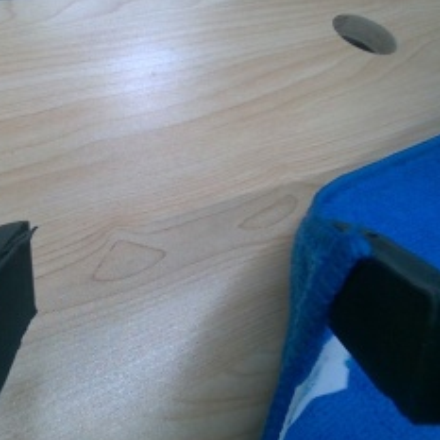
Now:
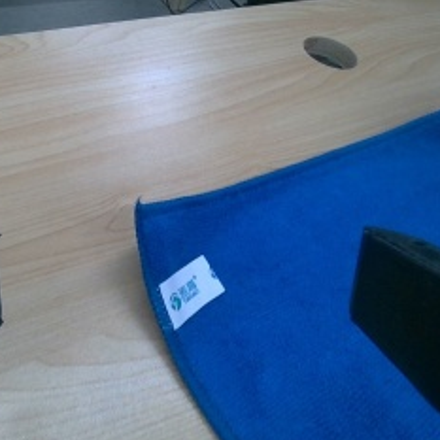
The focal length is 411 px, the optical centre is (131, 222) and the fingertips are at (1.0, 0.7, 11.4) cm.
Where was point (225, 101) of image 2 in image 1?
[244, 93]
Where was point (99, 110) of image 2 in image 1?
[83, 105]
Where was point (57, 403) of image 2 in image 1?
out of view
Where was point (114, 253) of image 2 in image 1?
[103, 316]
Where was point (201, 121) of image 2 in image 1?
[214, 121]
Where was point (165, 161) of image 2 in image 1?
[170, 176]
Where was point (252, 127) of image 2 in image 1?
[278, 128]
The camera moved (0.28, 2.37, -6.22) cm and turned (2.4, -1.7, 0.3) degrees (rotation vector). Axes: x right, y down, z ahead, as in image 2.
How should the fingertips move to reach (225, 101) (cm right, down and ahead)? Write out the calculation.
Match in image 1: (244, 93)
Lens distortion: small
With the camera's turn undone = (244, 93) rotated by (-2.4, 1.7, -0.3) degrees = (255, 110)
Disparity in x = 255 − 225 = 30 px
Pixels from centre = 255 − 131 = 124 px
Depth = (focal length × move right − pixels from centre × move ahead) / disparity = (411 × 0.28 − 124 × (-6.22)) / 30 = (115.08 − (-771.28)) / 30 = 886.36 / 30 = 29.5 cm
Right of the camera = (x − centre x) × depth / focal length = (225 − 131) × 29.5 / 411 = 6.7 cm
Down from the camera = (y − centre y) × depth / focal length = (101 − 222) × 29.5 / 411 = -8.7 cm
From the fingertips = (right, down, depth) − fingertips = (6.7, -8.7, 29.5) − (1.0, 0.7, 11.4) = (5.7, -9.4, 18.1) cm
If I closed now, would that point be between the fingertips? no
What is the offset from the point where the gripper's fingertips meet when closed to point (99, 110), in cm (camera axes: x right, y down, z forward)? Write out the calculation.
Match in image 1: (83, 105)
Lens distortion: small
With the camera's turn undone = (83, 105) rotated by (-2.4, 1.7, -0.3) degrees = (95, 124)
Disparity in y = 124 − 110 = 14 px
Pixels from centre = 124 − 222 = -98 px
Depth = (focal length × move down − pixels from centre × move ahead) / disparity = (411 × 2.37 − (-98) × (-6.22)) / 14 = (974.07 − 609.56) / 14 = 364.51 / 14 = 26.0 cm
Right of the camera = (x − centre x) × depth / focal length = (99 − 131) × 26.0 / 411 = -2.0 cm
Down from the camera = (y − centre y) × depth / focal length = (110 − 222) × 26.0 / 411 = -7.1 cm
From the fingertips = (right, down, depth) − fingertips = (-2.0, -7.1, 26.0) − (1.0, 0.7, 11.4) = (-3.0, -7.8, 14.6) cm
If I closed now, would that point be between the fingertips? no
